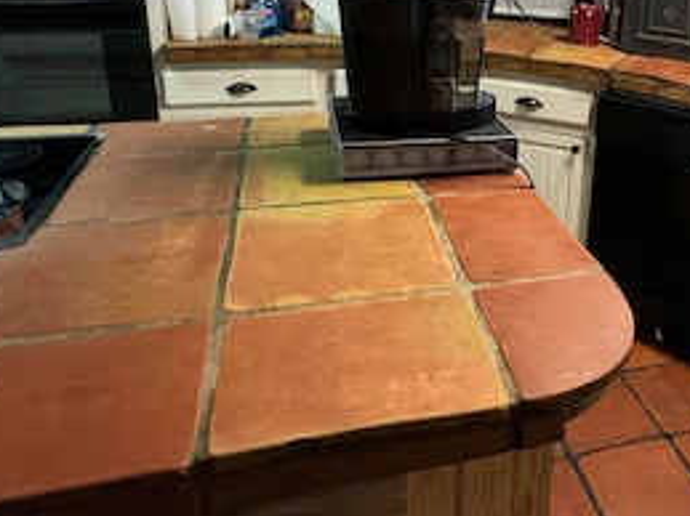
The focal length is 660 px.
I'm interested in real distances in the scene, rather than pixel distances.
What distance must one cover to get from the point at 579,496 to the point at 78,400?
1.35 m

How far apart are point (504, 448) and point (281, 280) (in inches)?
12.9

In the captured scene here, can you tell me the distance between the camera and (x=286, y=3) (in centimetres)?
239

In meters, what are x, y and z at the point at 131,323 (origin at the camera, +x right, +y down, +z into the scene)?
(-0.20, 0.05, 0.77)

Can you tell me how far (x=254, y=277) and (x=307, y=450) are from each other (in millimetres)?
279

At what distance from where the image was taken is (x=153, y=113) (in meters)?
2.33

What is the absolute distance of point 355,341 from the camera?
70 centimetres

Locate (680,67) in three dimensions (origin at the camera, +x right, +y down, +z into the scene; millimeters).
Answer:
(1027, -575, 1804)

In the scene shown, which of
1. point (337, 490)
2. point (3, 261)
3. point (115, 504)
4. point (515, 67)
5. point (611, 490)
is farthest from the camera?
point (515, 67)

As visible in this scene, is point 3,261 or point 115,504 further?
point 3,261

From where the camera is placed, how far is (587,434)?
181 centimetres

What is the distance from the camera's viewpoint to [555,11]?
2.35 meters

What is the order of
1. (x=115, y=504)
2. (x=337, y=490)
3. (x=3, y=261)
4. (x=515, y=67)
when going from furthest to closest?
(x=515, y=67) > (x=3, y=261) > (x=337, y=490) > (x=115, y=504)

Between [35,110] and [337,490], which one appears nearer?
[337,490]

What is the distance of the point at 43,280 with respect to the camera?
86cm

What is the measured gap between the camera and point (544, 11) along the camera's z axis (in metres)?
2.37

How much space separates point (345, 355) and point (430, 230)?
0.28 meters

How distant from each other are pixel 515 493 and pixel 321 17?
183 centimetres

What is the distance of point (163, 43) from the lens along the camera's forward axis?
2.29 meters

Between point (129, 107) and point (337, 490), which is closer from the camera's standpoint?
point (337, 490)

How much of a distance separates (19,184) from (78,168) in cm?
8

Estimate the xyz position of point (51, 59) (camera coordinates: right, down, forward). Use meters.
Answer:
(-0.84, -0.62, 2.21)

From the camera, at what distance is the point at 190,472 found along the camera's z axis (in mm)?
583
